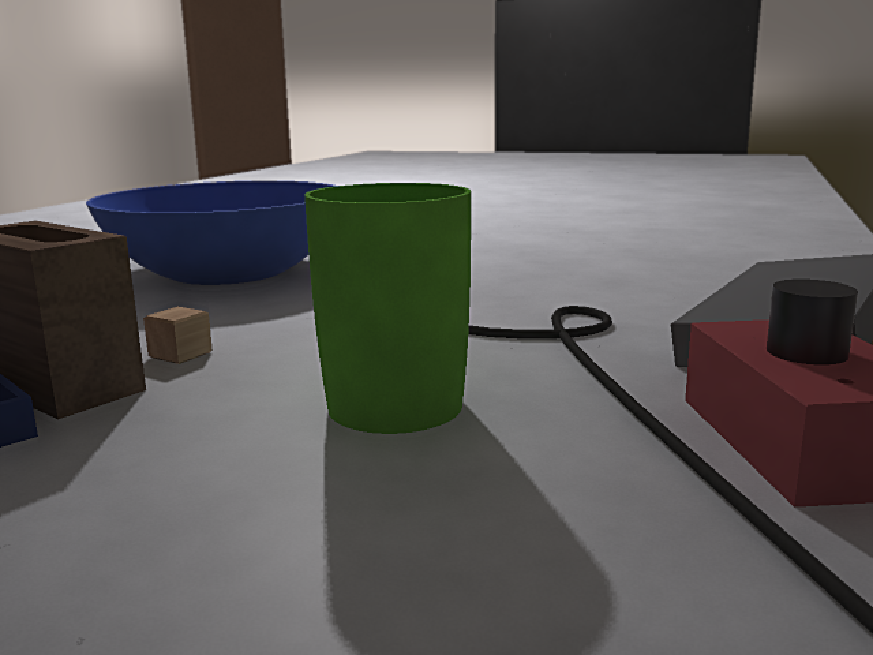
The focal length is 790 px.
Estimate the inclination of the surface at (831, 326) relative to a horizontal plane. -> roughly 90°
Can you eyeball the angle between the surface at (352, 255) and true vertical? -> roughly 1°
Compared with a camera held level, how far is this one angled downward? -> roughly 17°
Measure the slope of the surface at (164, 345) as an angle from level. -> roughly 90°
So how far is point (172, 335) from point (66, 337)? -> roughly 2.5 in
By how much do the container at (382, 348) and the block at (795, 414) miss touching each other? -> roughly 3.4 in
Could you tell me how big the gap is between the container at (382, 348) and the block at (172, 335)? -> roughly 3.4 in
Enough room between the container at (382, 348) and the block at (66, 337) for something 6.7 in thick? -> nope
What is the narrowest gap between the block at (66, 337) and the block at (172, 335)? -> roughly 1.0 in
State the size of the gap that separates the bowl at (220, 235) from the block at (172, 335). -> roughly 3.6 in
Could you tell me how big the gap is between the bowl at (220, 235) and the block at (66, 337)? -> roughly 4.1 in
